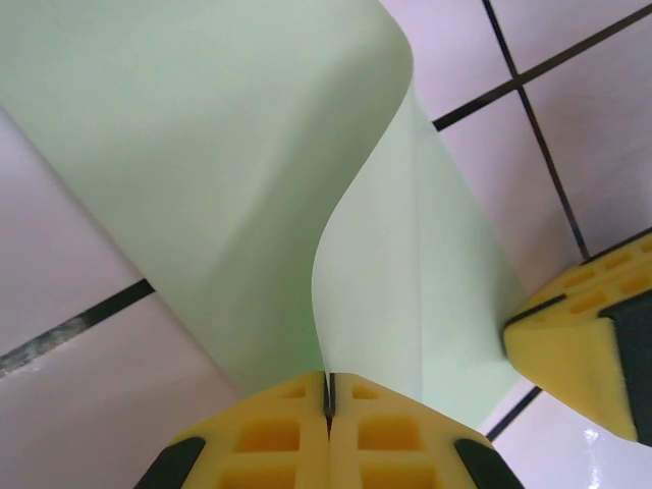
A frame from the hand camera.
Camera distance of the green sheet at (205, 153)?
Around 10.0 centimeters.
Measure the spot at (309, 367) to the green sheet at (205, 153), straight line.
Close to 6.2 centimeters.
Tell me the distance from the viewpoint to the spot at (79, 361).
The depth is 8.8 centimeters.
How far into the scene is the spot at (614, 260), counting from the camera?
Looks like 13.0 centimeters.
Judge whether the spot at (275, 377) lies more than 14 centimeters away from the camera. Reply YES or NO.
NO.
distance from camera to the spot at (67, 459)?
Estimated at 8.7 centimeters.
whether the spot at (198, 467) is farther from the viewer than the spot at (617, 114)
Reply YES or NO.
NO.
